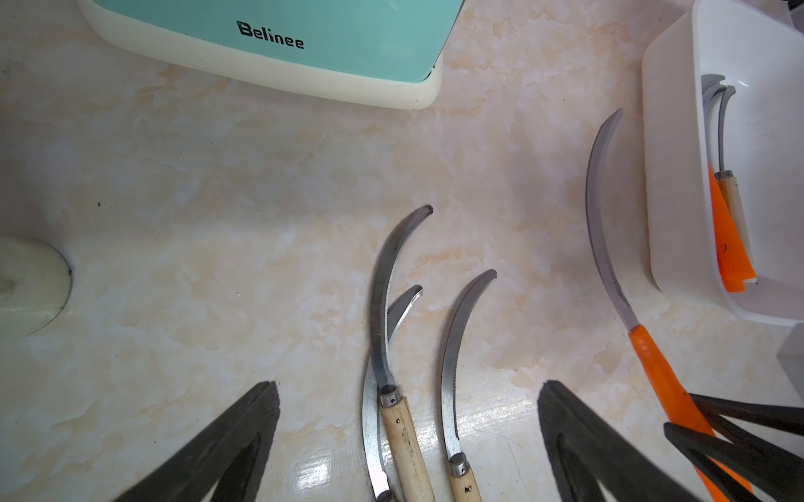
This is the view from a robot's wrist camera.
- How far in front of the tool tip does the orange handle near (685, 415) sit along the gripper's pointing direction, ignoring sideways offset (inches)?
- Roughly 2.5 in
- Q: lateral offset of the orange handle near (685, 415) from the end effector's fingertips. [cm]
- 20.1 cm right
